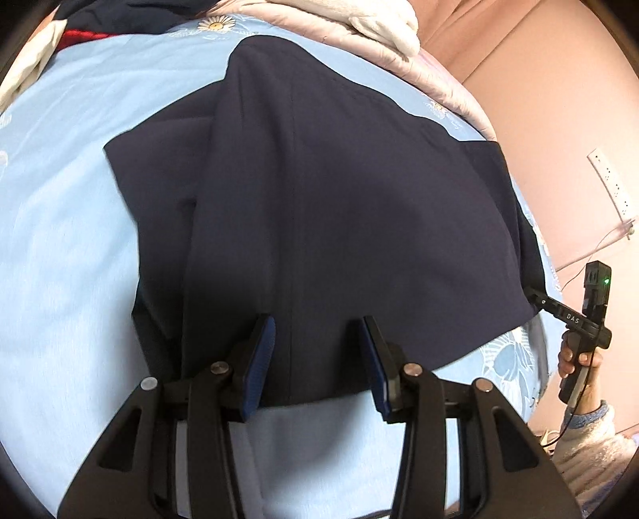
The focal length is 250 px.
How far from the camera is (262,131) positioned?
0.143 meters

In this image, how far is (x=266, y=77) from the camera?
0.520ft

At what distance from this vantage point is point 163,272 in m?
0.098

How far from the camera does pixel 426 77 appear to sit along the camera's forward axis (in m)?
0.469

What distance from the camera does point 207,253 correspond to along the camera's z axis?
10.7cm

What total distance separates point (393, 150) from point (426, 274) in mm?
114

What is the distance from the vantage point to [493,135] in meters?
0.619

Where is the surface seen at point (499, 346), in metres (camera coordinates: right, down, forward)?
(0.182, 0.088, 0.190)

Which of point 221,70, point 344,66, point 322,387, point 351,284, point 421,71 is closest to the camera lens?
point 322,387

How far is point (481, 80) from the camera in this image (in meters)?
0.862

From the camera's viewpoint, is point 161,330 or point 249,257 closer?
point 161,330

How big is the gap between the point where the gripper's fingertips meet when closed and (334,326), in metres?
0.011

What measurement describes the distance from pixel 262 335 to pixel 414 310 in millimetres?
97

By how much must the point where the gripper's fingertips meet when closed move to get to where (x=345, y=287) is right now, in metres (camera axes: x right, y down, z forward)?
(0.013, -0.020, 0.001)

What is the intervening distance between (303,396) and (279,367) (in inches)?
0.75

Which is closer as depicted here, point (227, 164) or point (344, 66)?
point (227, 164)

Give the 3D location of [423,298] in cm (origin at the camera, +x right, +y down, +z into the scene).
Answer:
(6.7, 2.5, 14.9)

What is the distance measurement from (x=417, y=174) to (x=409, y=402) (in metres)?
0.186

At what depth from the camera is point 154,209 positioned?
0.344ft

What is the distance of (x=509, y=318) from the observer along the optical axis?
19.5 cm

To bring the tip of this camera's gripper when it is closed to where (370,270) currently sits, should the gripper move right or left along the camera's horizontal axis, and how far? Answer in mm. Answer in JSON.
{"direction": "right", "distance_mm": 29}

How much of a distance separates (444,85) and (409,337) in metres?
0.721

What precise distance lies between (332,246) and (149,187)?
0.359ft

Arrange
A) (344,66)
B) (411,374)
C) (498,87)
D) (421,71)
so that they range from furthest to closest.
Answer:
(498,87) > (421,71) > (344,66) > (411,374)

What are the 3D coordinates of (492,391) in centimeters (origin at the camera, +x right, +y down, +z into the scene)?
(5.6, 4.3, 5.7)

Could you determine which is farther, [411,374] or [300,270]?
[300,270]

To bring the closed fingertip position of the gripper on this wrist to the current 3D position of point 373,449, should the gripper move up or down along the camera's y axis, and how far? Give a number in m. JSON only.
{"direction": "down", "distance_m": 0.073}
